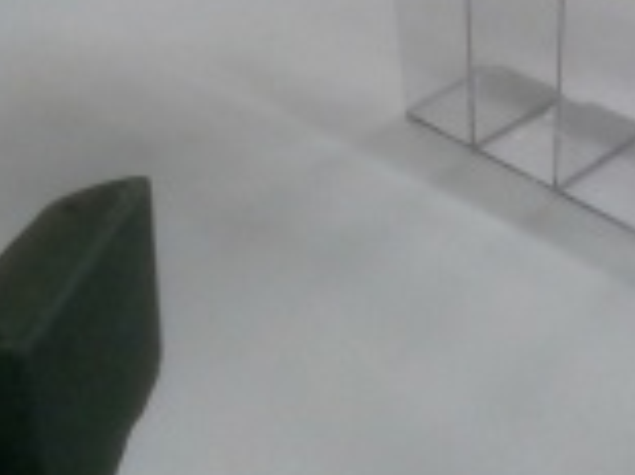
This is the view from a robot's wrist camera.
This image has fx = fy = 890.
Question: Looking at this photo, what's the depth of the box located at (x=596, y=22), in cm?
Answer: around 26.1 centimetres

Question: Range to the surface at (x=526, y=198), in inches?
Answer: around 12.4 inches

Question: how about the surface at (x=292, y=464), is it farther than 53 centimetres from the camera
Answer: no

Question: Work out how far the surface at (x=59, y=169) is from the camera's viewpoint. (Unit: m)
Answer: around 0.362 metres

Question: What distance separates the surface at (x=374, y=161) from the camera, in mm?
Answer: around 343 millimetres

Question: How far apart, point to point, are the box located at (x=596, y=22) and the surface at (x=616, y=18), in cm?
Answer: around 0.8 centimetres

